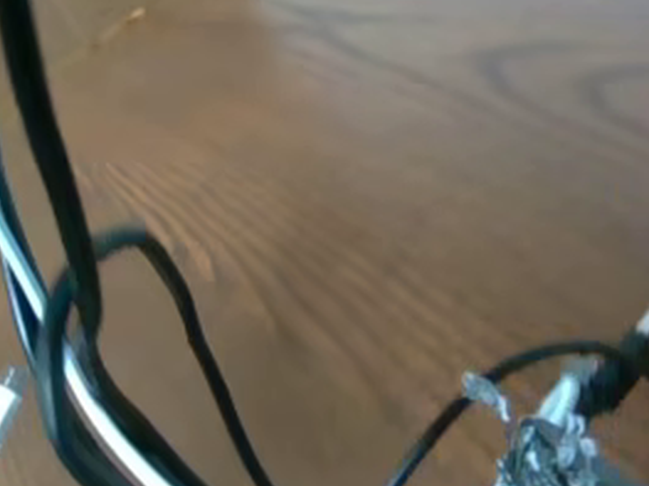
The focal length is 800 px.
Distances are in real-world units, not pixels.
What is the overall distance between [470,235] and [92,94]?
514 millimetres

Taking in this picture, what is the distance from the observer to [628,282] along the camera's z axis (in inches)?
15.53

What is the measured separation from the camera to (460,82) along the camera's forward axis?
0.571 meters

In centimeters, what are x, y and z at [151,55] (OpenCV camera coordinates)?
(-18.5, -20.0, 83.1)

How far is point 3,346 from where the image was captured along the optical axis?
1.799 feet

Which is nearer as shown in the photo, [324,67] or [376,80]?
[376,80]

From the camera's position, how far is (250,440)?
0.407 metres

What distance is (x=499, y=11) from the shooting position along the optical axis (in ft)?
2.034

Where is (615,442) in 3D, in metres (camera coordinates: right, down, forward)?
(0.114, 0.079, 0.340)

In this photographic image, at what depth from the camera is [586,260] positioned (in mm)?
414

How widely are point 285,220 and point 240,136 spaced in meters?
0.130

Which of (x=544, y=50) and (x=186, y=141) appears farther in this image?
(x=186, y=141)

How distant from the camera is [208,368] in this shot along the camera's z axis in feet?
1.484

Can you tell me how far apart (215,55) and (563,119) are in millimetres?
381

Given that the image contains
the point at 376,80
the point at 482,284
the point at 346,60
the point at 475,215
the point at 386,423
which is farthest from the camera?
the point at 346,60

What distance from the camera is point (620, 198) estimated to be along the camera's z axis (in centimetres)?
43.6

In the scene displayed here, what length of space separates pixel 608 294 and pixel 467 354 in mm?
70

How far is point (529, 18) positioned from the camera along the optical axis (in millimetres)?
597

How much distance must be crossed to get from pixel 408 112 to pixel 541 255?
0.180 metres

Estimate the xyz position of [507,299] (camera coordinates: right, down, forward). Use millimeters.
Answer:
(88, 28, 413)

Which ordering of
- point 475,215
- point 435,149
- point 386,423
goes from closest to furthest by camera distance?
point 386,423 → point 475,215 → point 435,149

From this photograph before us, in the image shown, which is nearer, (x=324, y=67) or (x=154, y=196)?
(x=154, y=196)

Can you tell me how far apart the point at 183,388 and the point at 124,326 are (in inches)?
3.35
